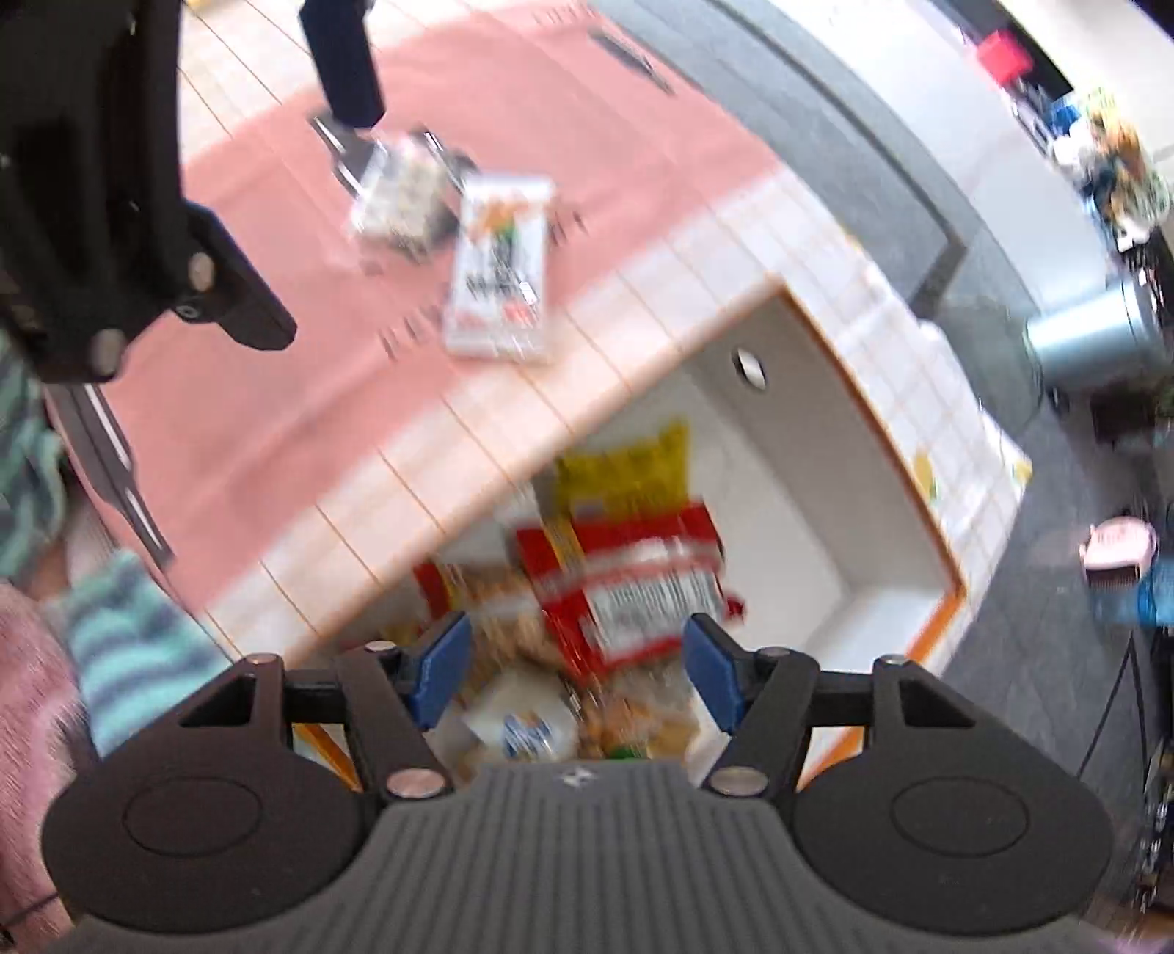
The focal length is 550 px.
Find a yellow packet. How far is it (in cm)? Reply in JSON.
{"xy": [642, 478], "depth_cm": 33.2}
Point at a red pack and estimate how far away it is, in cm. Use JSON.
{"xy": [601, 581], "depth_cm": 29.1}
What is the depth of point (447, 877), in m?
0.041
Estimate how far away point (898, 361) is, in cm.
40.6
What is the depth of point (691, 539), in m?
0.311
